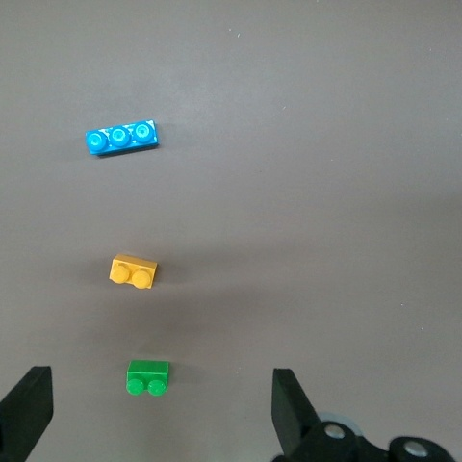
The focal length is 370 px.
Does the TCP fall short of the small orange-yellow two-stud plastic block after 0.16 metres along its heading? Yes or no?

Yes

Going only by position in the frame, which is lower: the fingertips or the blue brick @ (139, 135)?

The fingertips

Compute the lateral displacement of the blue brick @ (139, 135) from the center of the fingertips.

Left: 0.055 metres

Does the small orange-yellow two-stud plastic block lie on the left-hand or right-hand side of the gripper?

Left

